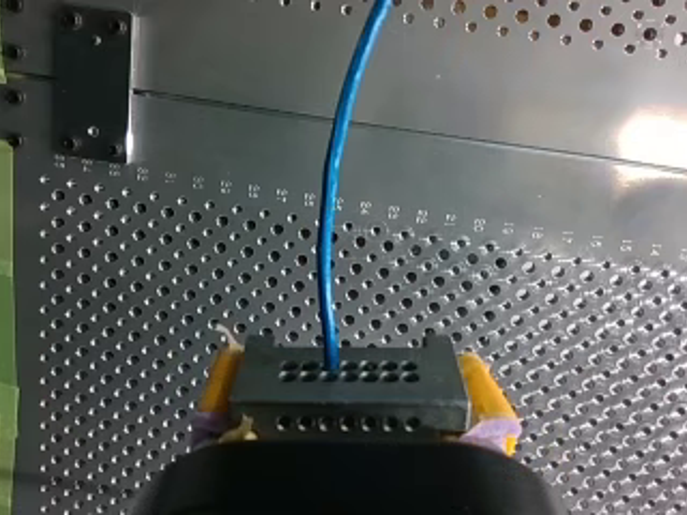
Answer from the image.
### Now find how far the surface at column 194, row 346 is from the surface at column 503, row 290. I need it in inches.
Around 9.3 inches.

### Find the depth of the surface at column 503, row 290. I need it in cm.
Around 46.3 centimetres.

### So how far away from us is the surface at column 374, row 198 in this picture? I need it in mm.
Around 453 millimetres.

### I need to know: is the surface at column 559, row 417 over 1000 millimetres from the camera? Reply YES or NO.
NO.

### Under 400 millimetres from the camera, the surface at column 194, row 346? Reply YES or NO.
NO.

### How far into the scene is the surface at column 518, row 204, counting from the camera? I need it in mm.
Around 446 millimetres.

